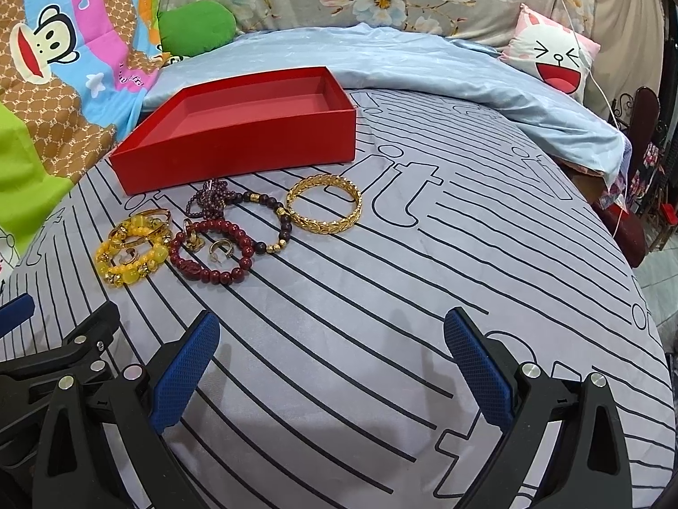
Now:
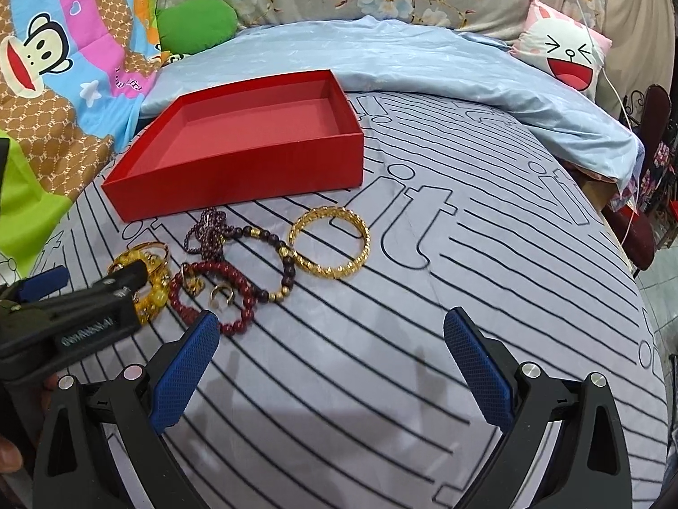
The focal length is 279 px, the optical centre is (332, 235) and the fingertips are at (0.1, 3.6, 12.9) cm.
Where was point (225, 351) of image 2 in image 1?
[221, 298]
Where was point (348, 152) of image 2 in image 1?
[341, 128]
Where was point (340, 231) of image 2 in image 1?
[334, 196]
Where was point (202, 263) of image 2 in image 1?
[203, 222]
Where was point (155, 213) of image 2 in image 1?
[158, 186]
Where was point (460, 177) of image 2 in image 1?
[446, 156]
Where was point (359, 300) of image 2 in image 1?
[352, 252]
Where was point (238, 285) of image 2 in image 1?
[237, 238]
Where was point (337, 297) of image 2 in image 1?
[332, 249]
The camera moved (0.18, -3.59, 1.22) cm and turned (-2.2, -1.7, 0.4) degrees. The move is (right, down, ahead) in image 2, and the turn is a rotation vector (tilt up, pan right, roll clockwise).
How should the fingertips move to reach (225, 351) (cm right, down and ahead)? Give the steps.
In image 1: (221, 298)
Lens distortion: too large to triangulate
Depth ≈ 14.6 cm
Right of the camera ≈ -6.3 cm
Down from the camera ≈ 6.8 cm
Offset = (right, down, depth) - fingertips = (-6.3, 6.8, 14.6) - (0.1, 3.6, 12.9) = (-6.4, 3.2, 1.7) cm
Would the fingertips close on that exact spot? no
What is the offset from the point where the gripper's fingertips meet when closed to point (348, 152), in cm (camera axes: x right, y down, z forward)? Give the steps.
In image 1: (341, 128)
Lens distortion: too large to triangulate
Depth ≈ 20.5 cm
Right of the camera ≈ 1.2 cm
Down from the camera ≈ -6.3 cm
Offset = (right, down, depth) - fingertips = (1.2, -6.3, 20.5) - (0.1, 3.6, 12.9) = (1.1, -9.9, 7.6) cm
Would the fingertips close on that exact spot? no
